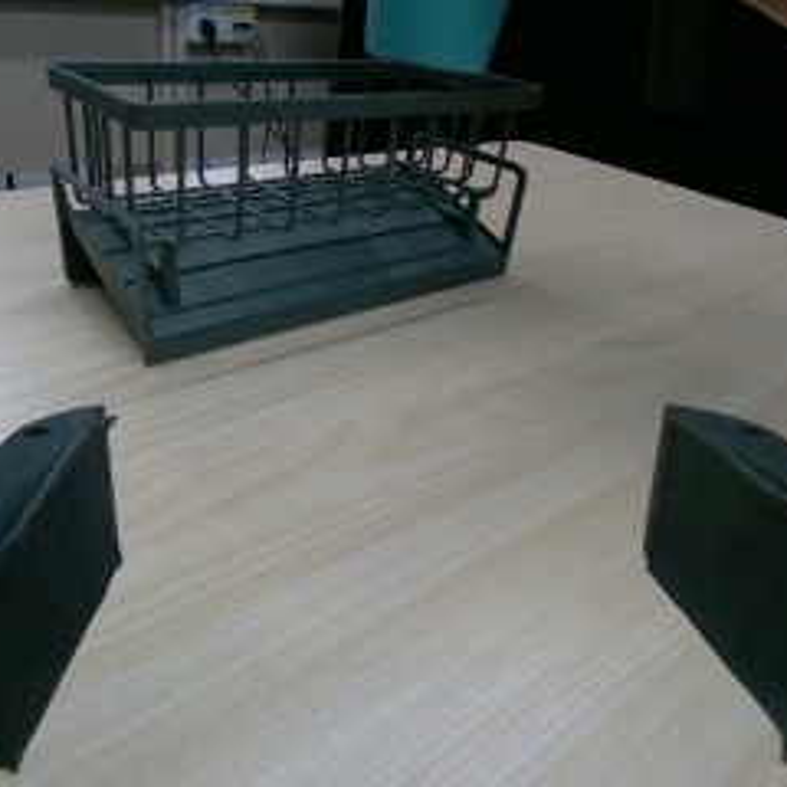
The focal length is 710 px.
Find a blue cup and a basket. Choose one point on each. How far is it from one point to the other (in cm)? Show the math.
Blue cup: pixel (437, 34), depth ≈ 32.4 cm
Basket: pixel (270, 195), depth ≈ 40.5 cm
Gap in the image plane ≈ 9.7 cm
Depth gap = 40.5 - 32.4 = 8.1 cm
Total distance = sqrt(gap in the image plane^2 + depth gap^2) = sqrt(9.7^2 + 8.1^2) = 12.6 cm
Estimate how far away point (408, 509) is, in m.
0.237
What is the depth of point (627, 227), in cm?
53.4
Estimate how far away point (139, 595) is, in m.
0.196
